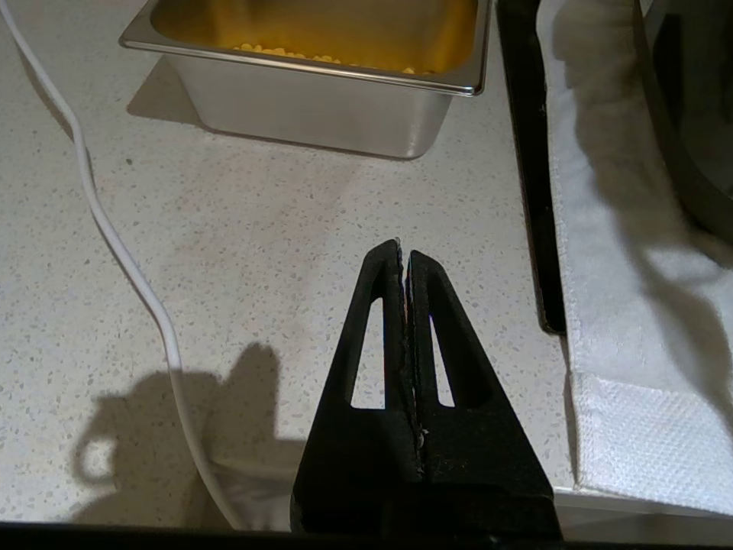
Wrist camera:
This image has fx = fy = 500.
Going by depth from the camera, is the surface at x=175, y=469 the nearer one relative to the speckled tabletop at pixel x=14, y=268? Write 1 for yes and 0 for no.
1
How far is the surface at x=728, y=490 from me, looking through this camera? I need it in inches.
11.1
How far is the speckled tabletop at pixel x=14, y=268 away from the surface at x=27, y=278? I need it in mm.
14
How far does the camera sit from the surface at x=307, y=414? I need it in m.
0.289
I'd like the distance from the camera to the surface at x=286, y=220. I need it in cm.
36.9
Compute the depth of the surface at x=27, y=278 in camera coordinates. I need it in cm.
32.3
